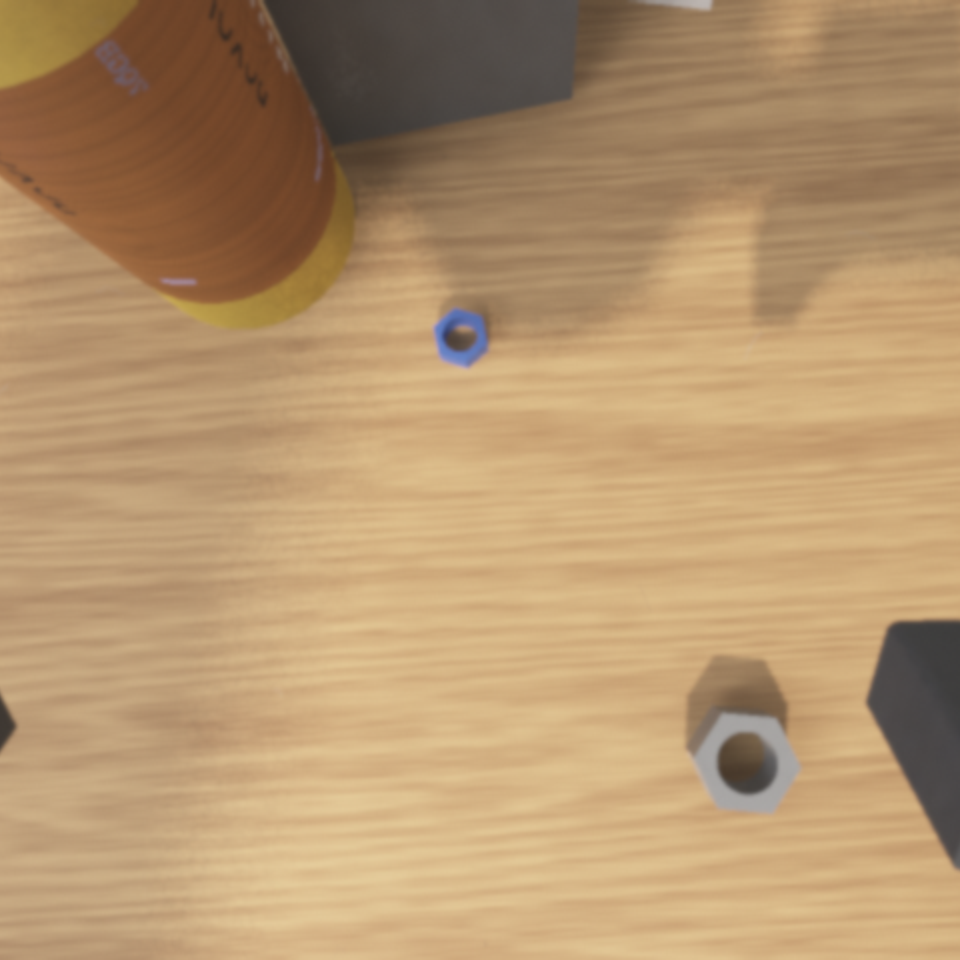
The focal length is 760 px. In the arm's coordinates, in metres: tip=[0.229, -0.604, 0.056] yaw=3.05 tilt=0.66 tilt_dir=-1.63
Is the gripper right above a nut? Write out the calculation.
Nut: pixel (769, 775)
Spot straight below the gripper: (480, 633)
Offset right in the picture ≈ 0.052 m
Offset up in the picture ≈ -0.025 m
Picture right, in the arm's axes = (cos(yaw), sin(yaw)) = (cos(3.05), sin(3.05)) = (-0.996, 0.091)
Picture up, in the arm's axes = (-sin(yaw), cos(yaw)) = (-0.091, -0.996)
Move = offset right × picture right + offset up × picture up = 0.052 × (-0.996, 0.091) + (-0.025) × (-0.091, -0.996) = (-0.050, 0.030) m
Goal = tip + move = (0.229, -0.604) + (-0.050, 0.030) = (0.179, -0.574) m
Distance to move = √((-0.050)² + 0.030²) = 0.058 m
Lined up (within 0.02 m)? 0.058 ≥ 0.02, so no
